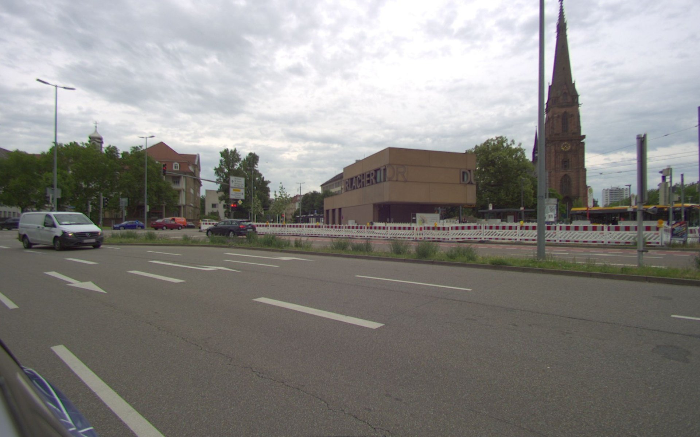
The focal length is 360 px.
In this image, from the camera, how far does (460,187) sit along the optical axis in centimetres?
3388

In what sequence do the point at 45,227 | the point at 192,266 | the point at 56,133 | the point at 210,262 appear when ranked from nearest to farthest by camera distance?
1. the point at 192,266
2. the point at 210,262
3. the point at 45,227
4. the point at 56,133

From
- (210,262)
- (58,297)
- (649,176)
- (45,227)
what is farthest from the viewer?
(45,227)

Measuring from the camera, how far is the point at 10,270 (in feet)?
37.7

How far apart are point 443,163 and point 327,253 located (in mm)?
22596

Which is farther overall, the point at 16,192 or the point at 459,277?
the point at 16,192

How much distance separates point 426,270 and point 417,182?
2330 cm

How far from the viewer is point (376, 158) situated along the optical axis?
34.1 meters

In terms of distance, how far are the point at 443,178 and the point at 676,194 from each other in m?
16.0

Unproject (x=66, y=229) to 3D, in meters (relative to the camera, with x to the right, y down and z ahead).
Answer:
(-13.77, 0.58, 17.99)

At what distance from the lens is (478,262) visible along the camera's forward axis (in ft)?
35.1

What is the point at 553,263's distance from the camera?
10060mm

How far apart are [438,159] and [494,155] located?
51238mm

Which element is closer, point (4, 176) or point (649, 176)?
point (649, 176)

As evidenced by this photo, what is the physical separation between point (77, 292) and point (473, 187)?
3242 centimetres

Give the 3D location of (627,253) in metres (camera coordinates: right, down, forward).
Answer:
(11.78, 1.45, 15.11)

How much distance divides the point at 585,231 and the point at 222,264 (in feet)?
59.3

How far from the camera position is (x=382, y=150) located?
1283 inches

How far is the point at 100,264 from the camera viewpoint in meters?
12.7

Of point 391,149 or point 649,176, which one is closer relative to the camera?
point 649,176

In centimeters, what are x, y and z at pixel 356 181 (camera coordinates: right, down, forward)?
(129, -385, 3980)

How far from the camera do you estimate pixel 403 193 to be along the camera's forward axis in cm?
3203

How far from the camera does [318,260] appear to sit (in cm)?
1292
